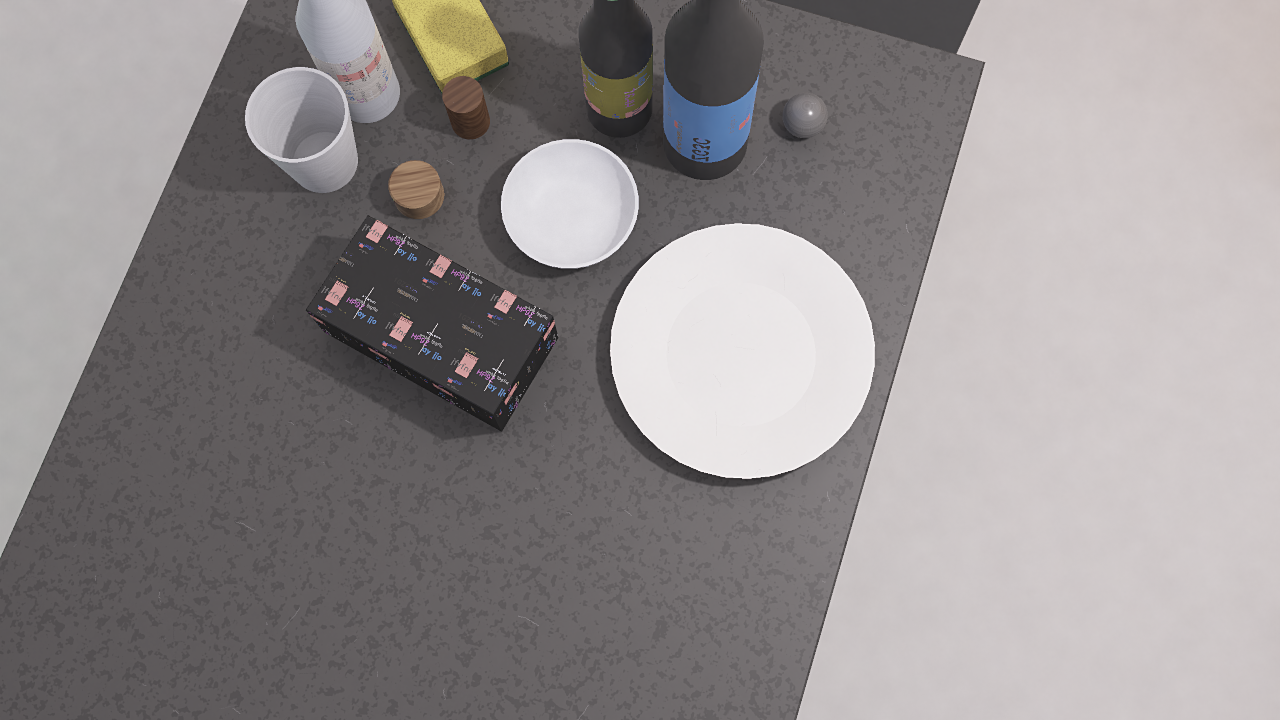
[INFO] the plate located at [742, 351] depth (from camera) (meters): 1.2
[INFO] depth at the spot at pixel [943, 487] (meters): 1.8
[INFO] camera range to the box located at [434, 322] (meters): 1.1
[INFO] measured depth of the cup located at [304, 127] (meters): 1.2
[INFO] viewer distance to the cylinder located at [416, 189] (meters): 1.2
